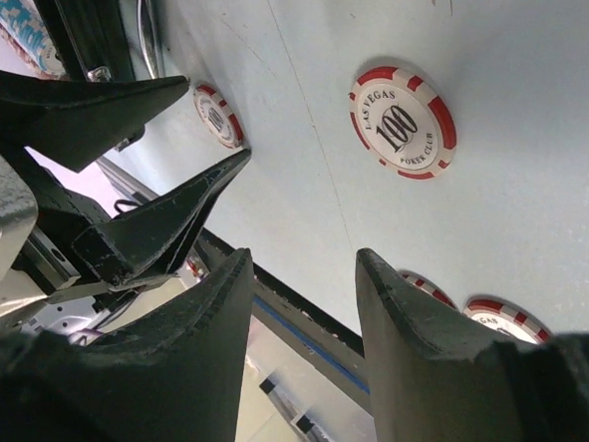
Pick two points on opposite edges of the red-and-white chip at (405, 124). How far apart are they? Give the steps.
Real size ≈ 3.9 cm
Opposite edges: (359, 78), (447, 166)
Size in the image = √((447 − 359)² + (166 − 78)²) = 124 px
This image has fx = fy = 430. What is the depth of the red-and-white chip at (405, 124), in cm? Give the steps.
Distance from the camera = focal length × real size / size in the image = 430 × 3.9 / 124 = 13.5 cm
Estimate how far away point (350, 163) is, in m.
0.176
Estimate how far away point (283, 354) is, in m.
0.565
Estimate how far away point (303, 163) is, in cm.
20.6
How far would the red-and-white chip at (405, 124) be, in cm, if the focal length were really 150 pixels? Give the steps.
Distance from the camera = focal length × real size / size in the image = 150 × 3.9 / 124 = 4.7 cm
